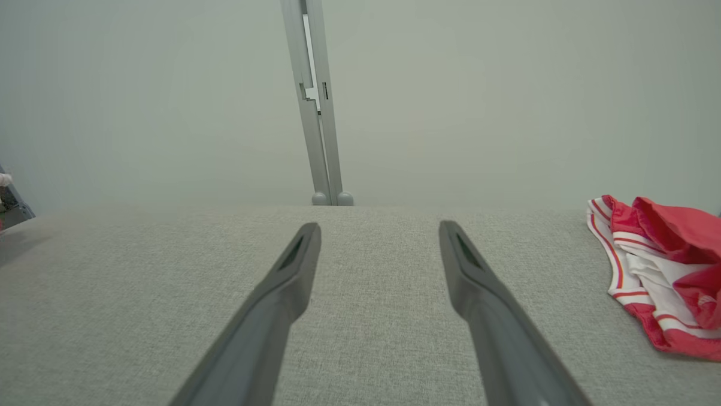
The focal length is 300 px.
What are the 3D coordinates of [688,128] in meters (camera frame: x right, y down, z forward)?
(0.685, -0.157, 0.567)

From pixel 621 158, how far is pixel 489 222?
0.505 m

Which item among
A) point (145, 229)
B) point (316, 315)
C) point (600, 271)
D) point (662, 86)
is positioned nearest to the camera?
point (316, 315)

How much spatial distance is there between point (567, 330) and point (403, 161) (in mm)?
523

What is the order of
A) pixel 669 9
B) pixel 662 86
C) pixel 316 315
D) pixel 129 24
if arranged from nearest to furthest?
pixel 316 315, pixel 669 9, pixel 662 86, pixel 129 24

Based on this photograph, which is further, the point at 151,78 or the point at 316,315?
the point at 151,78

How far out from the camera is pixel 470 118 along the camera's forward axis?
24.65 inches

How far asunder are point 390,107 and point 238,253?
0.457m

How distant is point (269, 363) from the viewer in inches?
2.61

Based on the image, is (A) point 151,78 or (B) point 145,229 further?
(A) point 151,78

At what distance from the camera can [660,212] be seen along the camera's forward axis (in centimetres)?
26.8

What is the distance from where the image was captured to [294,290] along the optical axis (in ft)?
0.273

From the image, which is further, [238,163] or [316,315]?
[238,163]

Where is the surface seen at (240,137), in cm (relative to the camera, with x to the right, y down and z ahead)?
(-29.0, -15.9, 72.2)

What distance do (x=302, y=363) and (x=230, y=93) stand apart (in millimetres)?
649

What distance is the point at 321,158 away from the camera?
0.723 meters

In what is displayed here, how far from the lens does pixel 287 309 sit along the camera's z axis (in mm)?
80

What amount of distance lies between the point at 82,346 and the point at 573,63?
808 mm

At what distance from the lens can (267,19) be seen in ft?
1.960

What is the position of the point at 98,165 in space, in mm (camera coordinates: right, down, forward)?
(-724, -104, 813)

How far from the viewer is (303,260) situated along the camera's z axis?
91mm

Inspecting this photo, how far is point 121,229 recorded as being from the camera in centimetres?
39.9

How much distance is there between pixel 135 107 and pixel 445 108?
2.414 feet
